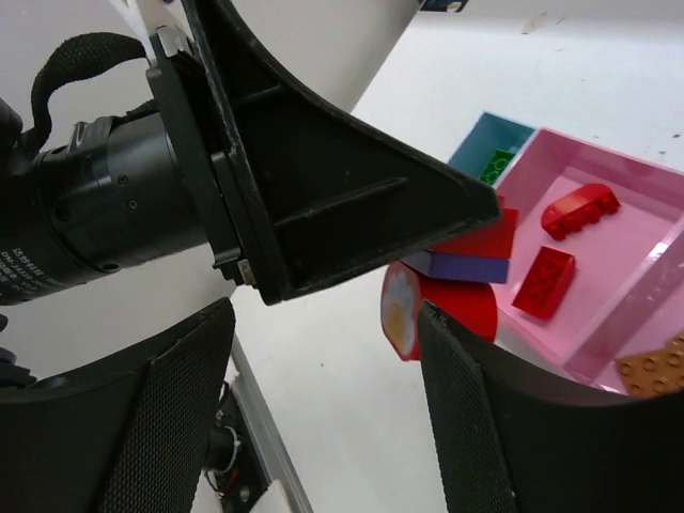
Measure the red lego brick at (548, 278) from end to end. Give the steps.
Actual size ≈ 6.4 cm
Edges: (530, 314), (562, 252)
Size in the image = √((562 − 530)² + (314 − 252)²) = 70 px
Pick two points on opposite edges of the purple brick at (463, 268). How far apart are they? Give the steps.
Actual size ≈ 4.1 cm
Edges: (402, 261), (507, 273)
Size in the image = √((507 − 402)² + (273 − 261)²) = 106 px
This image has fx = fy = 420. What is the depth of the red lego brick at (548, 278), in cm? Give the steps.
Distance from the camera = focal length × actual size ÷ size in the image = 420 × 6.4 ÷ 70 = 38.4 cm
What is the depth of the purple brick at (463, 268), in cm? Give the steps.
Distance from the camera = focal length × actual size ÷ size in the image = 420 × 4.1 ÷ 106 = 16.2 cm
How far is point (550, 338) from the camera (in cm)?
38.0
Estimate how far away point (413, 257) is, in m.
0.167
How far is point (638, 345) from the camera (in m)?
0.331
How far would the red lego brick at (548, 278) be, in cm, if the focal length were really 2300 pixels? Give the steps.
Distance from the camera = focal length × actual size ÷ size in the image = 2300 × 6.4 ÷ 70 = 210.3 cm
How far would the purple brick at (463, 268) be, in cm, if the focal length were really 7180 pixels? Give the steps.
Distance from the camera = focal length × actual size ÷ size in the image = 7180 × 4.1 ÷ 106 = 277.7 cm
